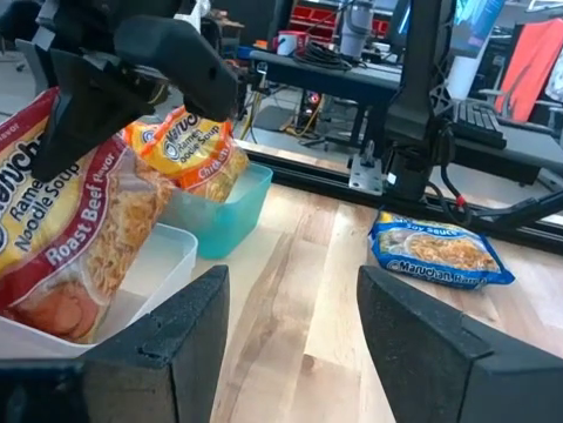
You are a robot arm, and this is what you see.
which is deeper pixel (x=75, y=216) or pixel (x=443, y=160)
Probably pixel (x=443, y=160).
Tell me the distance between pixel (x=275, y=102) and pixel (x=443, y=86).
I'd say 4.133 meters.
What depth does the camera see pixel (x=531, y=160) at?
Around 0.803 meters.
Give an estimate of the distance between pixel (x=531, y=160) and pixel (x=276, y=275).
It comes to 0.694 meters.
how far is pixel (x=426, y=369) from pixel (x=443, y=160) in real life
roughly 0.509 meters
Which one is less deep in the scene, pixel (x=443, y=86) or pixel (x=426, y=369)?
Pixel (x=426, y=369) is nearer.
